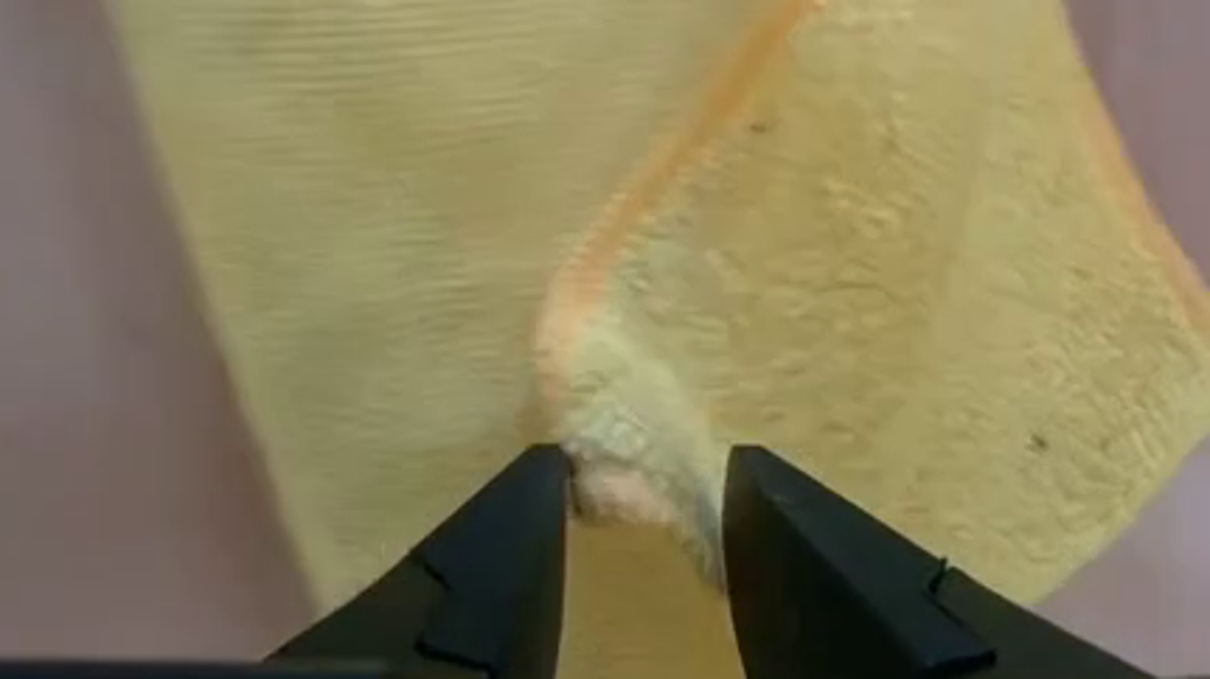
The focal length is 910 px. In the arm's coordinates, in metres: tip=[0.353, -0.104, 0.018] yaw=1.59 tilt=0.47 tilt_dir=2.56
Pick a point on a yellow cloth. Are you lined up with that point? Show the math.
Yellow cloth: pixel (436, 4)
Where the gripper would land: (633, 487)
Error right in the image: about -0.024 m
Error up in the image: about 0.063 m
Image right, in the arm's axes = (cos(yaw), sin(yaw)) = (cos(1.59), sin(1.59)) = (-0.019, 1.000)
Image up, in the arm's axes = (-sin(yaw), cos(yaw)) = (-1.000, -0.019)
Move = error right * image right + error up * image up = -0.024 * (-0.019, 1.000) + 0.063 * (-1.000, -0.019) = (-0.063, -0.025) m
Target = tip + move = (0.353, -0.104) + (-0.063, -0.025) = (0.290, -0.129) m
Length of the move = sqrt((-0.063)^2 + (-0.025)^2) = 0.068 m
Lined up (within 0.02 m)? 0.068 >= 0.02, so no
